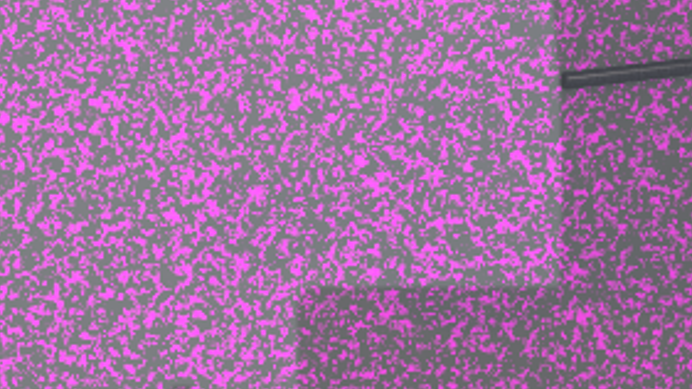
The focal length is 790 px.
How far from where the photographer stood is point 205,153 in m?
0.200

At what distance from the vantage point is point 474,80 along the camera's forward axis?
0.202 m

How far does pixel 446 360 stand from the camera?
0.213 metres

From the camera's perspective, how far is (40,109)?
0.639 feet

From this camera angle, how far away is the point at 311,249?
206 millimetres

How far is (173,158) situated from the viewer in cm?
19.9

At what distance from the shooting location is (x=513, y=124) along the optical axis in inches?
8.04
